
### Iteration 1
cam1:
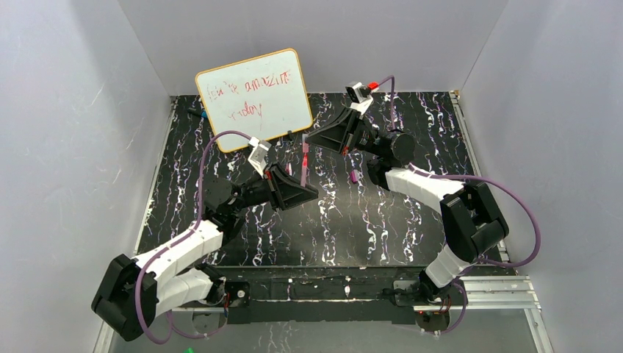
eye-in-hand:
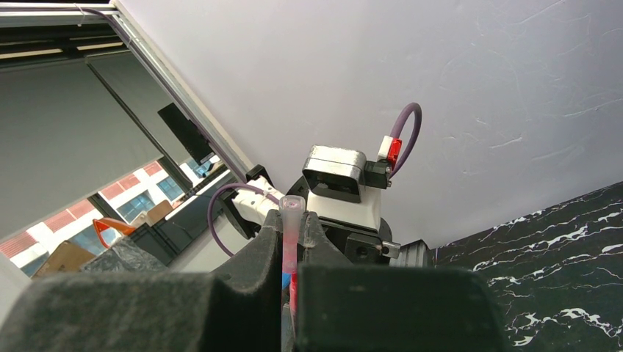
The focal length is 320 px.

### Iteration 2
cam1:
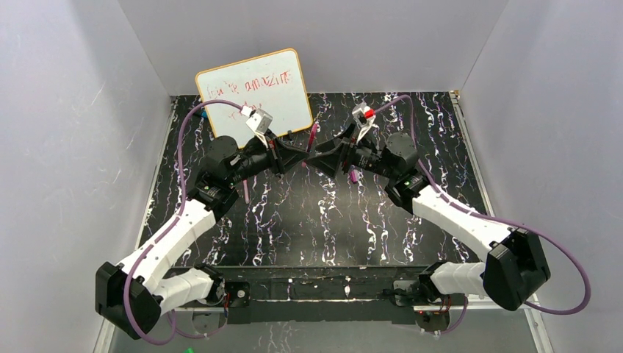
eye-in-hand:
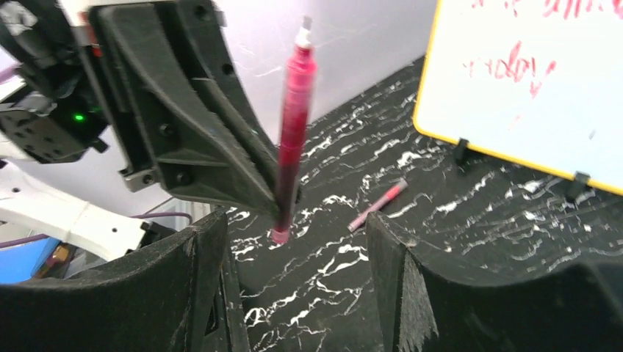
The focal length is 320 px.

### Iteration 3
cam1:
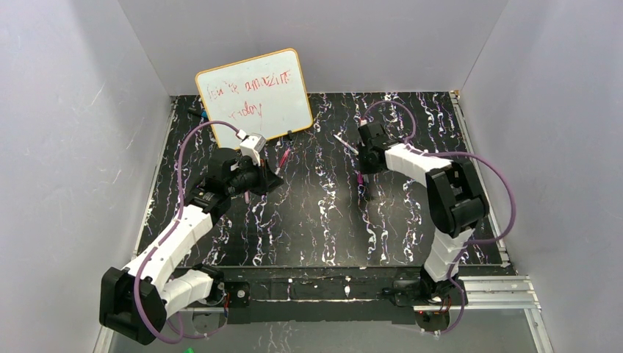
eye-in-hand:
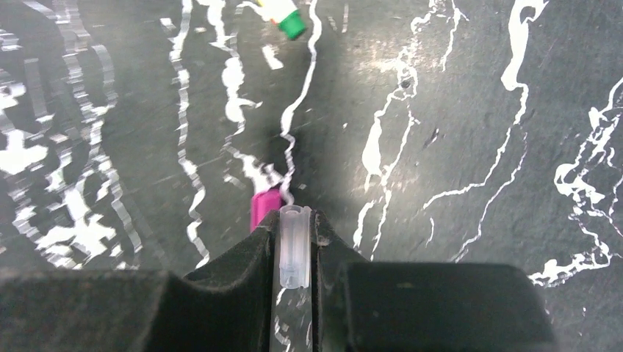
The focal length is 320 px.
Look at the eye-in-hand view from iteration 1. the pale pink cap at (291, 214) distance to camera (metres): 0.128
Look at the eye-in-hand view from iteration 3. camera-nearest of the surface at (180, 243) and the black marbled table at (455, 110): black marbled table at (455, 110)
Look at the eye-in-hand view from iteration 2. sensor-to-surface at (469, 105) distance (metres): 0.470
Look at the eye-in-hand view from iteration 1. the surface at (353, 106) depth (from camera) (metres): 0.695
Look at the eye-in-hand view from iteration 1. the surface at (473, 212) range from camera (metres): 0.705
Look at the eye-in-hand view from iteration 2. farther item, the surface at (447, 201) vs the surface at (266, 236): surface at (266, 236)
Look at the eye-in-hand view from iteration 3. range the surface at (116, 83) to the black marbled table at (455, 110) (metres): 0.160
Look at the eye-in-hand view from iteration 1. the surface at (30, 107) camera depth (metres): 2.437
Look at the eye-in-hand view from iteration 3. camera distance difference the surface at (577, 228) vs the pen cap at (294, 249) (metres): 0.036
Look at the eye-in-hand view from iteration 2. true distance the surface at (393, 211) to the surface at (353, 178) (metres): 0.109
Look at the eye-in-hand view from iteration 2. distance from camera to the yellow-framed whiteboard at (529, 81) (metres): 0.405
